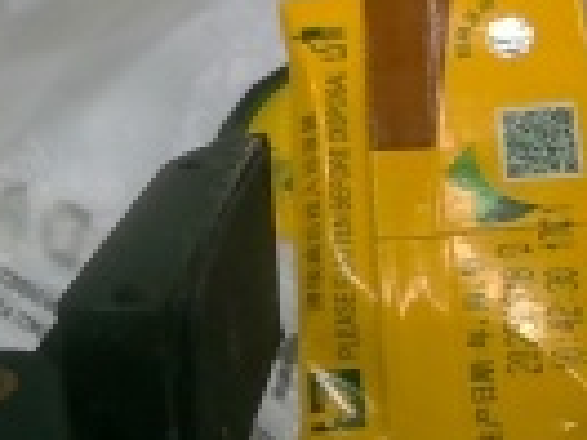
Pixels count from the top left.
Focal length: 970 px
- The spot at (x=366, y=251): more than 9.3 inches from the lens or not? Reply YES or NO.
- NO.
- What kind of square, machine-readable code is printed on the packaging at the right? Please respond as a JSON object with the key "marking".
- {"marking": "QR code"}
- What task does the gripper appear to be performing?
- Picking up or handling packaged items
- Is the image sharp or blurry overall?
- Somewhat blurry
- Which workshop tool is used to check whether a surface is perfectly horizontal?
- A spirit level
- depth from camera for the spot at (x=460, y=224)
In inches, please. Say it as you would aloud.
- Four inches.
